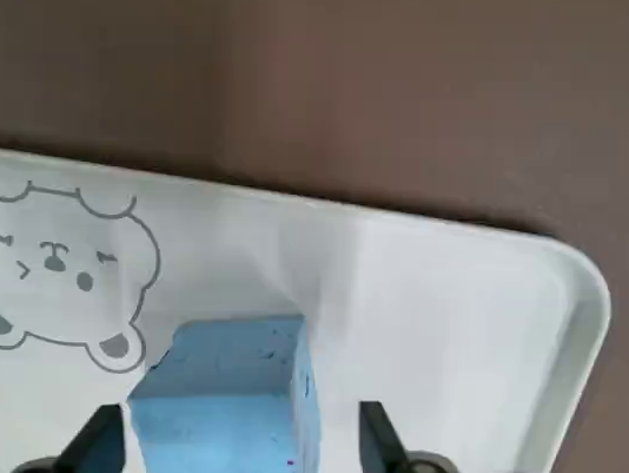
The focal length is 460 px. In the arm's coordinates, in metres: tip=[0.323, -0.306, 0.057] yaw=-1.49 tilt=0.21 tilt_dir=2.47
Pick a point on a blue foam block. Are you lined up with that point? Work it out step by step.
Blue foam block: at (227, 412)
Going straight down, the gripper lands at: (245, 413)
Gap right in the image ≈ -0.003 m
Gap up in the image ≈ 0.007 m
Image right, in the arm's axes = (cos(yaw), sin(yaw)) = (cos(-1.49), sin(-1.49)) = (0.081, -0.997)
Image up, in the arm's axes = (-sin(yaw), cos(yaw)) = (0.997, 0.081)
Move = gap right × image right + gap up × image up = -0.003 × (0.081, -0.997) + 0.007 × (0.997, 0.081) = (0.007, 0.004) m
Target = tip + move = (0.323, -0.306) + (0.007, 0.004) = (0.330, -0.302) m
Length of the move = √(0.007² + 0.004²) = 0.008 m
Lined up (within 0.02 m)? 0.008 < 0.02, so yes
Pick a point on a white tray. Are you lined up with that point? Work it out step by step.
White tray: at (447, 311)
Going straight down, the gripper lands at: (245, 413)
Gap right in the image ≈ 0.077 m
Gap up in the image ≈ 0.019 m
Image right, in the arm's axes = (cos(yaw), sin(yaw)) = (cos(-1.49), sin(-1.49)) = (0.081, -0.997)
Image up, in the arm's axes = (-sin(yaw), cos(yaw)) = (0.997, 0.081)
Move = gap right × image right + gap up × image up = 0.077 × (0.081, -0.997) + 0.019 × (0.997, 0.081) = (0.025, -0.075) m
Target = tip + move = (0.323, -0.306) + (0.025, -0.075) = (0.348, -0.381) m
Length of the move = √(0.025² + (-0.075)²) = 0.079 m
Lined up (within 0.02 m)? 0.079 ≥ 0.02, so no
